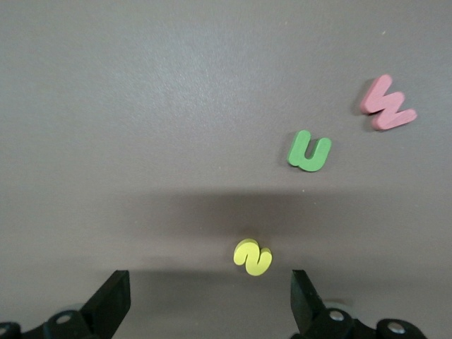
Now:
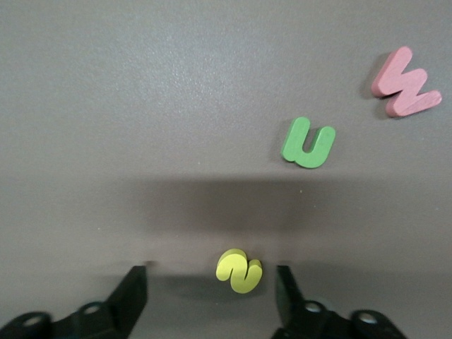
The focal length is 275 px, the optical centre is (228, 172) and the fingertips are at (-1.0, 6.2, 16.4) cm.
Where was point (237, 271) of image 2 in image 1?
[251, 256]
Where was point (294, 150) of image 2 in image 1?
[297, 156]
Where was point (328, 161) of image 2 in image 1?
[326, 166]
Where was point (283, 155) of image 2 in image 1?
[289, 161]
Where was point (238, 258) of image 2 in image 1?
[252, 246]
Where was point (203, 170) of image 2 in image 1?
[222, 174]
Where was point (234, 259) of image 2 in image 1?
[248, 247]
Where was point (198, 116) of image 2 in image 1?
[219, 129]
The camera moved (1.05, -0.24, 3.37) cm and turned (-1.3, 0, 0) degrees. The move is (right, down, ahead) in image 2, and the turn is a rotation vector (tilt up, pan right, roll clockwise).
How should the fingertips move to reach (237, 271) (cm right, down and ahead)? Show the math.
Same point in image 1: (251, 256)
Lens distortion: small
Without the rotation = (251, 256) rotated by (1.3, 0, 0) degrees = (251, 249)
Disparity in y = 249 − 271 = -22 px
Pixels from centre = 249 − 172 = 77 px
Depth = (focal length × move down − pixels from centre × move ahead) / disparity = (275 × (-0.24) − 77 × 3.37) / (-22) = (-66 − 259.49) / (-22) = -325.49 / (-22) = 14.8 cm
Right of the camera = (x − centre x) × depth / focal length = (237 − 228) × 14.8 / 275 = 0.5 cm
Down from the camera = (y − centre y) × depth / focal length = (271 − 172) × 14.8 / 275 = 5.3 cm
Offset = (right, down, depth) − fingertips = (0.5, 5.3, 14.8) − (-1.0, 6.2, 16.4) = (1.5, -0.9, -1.6) cm
Between the fingers? yes
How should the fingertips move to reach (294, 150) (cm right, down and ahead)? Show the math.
Same point in image 1: (297, 156)
Lens distortion: small
Without the rotation = (297, 156) rotated by (1.3, 0, 0) degrees = (297, 150)
Disparity in x = 297 − 294 = 3 px, too small to triangulate
Estimated depth ≈ 14.5 cm
Right of the camera = (x − centre x) × depth / focal length = (294 − 228) × 14.5 / 275 = 3.5 cm
Down from the camera = (y − centre y) × depth / focal length = (150 − 172) × 14.5 / 275 = -1.2 cm
Offset = (right, down, depth) − fingertips = (3.5, -1.2, 14.5) − (-1.0, 6.2, 16.4) = (4.5, -7.4, -1.9) cm
Between the fingers? no
